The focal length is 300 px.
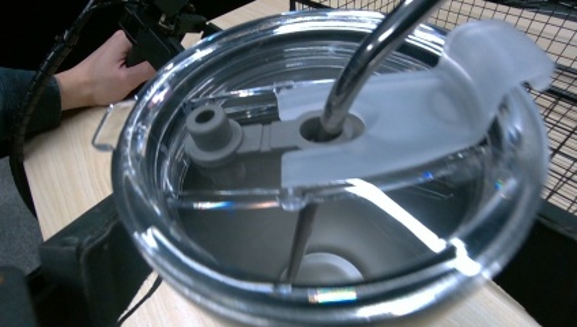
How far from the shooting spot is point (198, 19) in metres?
0.353

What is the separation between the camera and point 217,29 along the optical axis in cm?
37.0

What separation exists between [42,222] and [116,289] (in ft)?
0.860

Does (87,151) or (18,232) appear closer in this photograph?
(87,151)

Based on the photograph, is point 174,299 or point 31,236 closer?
point 174,299

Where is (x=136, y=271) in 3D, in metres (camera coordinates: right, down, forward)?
(-0.036, 0.026, 0.071)

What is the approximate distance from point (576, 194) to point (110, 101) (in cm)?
45.2

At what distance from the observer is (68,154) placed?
12.18 inches

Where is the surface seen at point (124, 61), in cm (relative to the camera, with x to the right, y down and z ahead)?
(-18.7, -11.6, 33.6)

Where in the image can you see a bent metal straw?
(368, 55)

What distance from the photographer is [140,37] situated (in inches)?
11.41

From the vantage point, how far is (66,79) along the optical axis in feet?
1.090

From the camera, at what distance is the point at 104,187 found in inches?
10.85

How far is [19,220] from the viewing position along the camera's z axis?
972 mm

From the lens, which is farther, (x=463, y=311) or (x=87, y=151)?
(x=87, y=151)

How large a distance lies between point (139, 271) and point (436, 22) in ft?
1.504

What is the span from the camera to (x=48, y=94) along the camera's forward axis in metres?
0.317

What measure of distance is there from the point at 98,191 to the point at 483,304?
316mm

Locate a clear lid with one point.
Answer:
(381,136)
